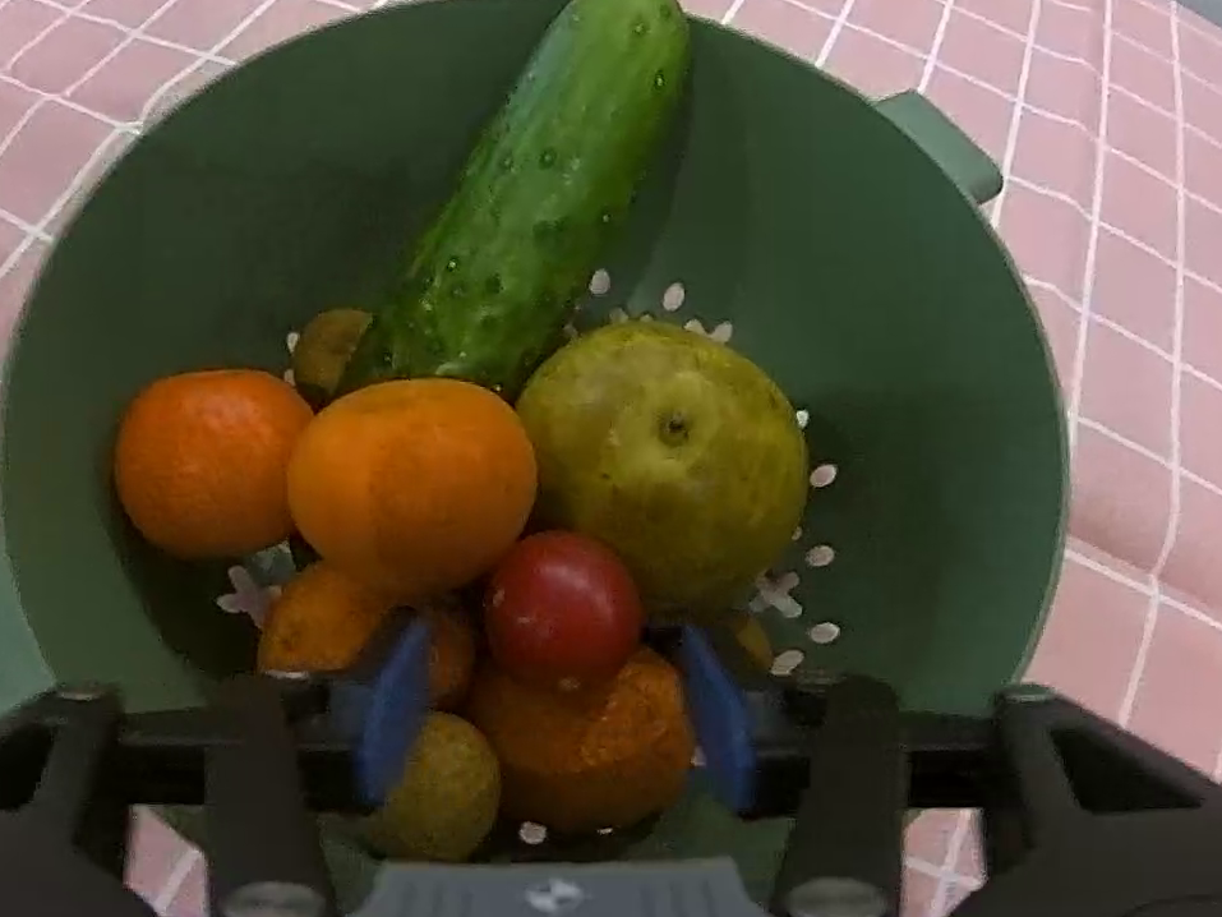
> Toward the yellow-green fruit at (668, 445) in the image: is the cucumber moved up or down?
down
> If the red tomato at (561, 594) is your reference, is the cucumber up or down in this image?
up
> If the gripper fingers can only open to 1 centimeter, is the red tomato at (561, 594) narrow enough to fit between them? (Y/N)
N
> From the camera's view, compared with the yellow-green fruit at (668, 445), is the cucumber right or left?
left
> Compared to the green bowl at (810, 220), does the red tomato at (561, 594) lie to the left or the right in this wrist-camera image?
left
